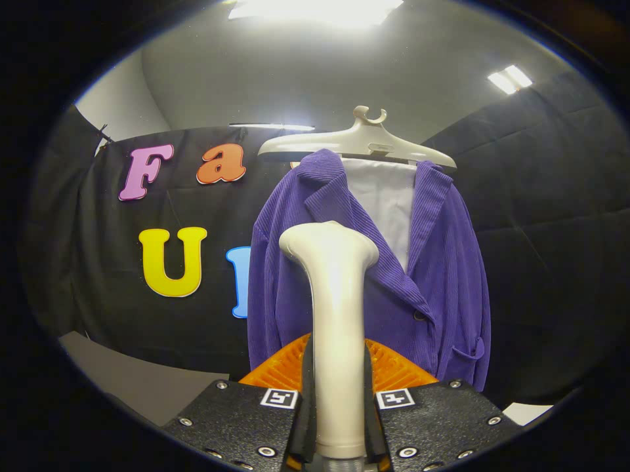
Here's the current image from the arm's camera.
Prompt: Is it the steamer handle at pixel (336, 341) or the surface at (466, 322) that's farther from the camera?
Response: surface at (466, 322)

Prompt: i need the depth for the surface at (230, 188)
(Unit: m) Leave out the unit.
Response: 0.851

Prompt: Out of the surface at (254, 100) and the surface at (467, 187), which one is the farther away?
Response: surface at (254, 100)

Prompt: Work out how far the surface at (474, 331) is from the steamer handle at pixel (336, 341). (Unit: m) Leave out the unit.
Response: 0.324

